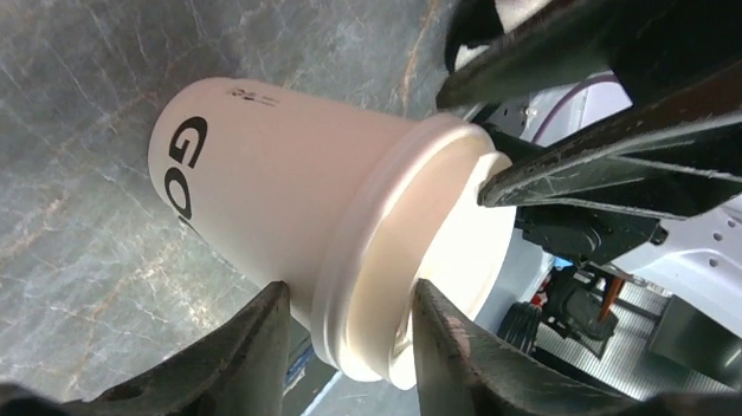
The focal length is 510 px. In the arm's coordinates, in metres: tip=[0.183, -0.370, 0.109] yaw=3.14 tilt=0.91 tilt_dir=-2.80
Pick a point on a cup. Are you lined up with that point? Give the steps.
Cup: pixel (249, 188)
Going straight down, the gripper lands at: (170, 190)
Gap right in the picture ≈ -0.002 m
Gap up in the picture ≈ 0.021 m
Picture right, in the arm's axes = (cos(yaw), sin(yaw)) = (cos(3.14), sin(3.14)) = (-1.000, 0.002)
Picture up, in the arm's axes = (-sin(yaw), cos(yaw)) = (-0.002, -1.000)
Move = gap right × picture right + gap up × picture up = -0.002 × (-1.000, 0.002) + 0.021 × (-0.002, -1.000) = (0.002, -0.021) m
Target = tip + move = (0.183, -0.370) + (0.002, -0.021) = (0.185, -0.391) m
Length of the move = √(0.002² + (-0.021)²) = 0.021 m
Lined up (within 0.02 m)? 0.021 ≥ 0.02, so no
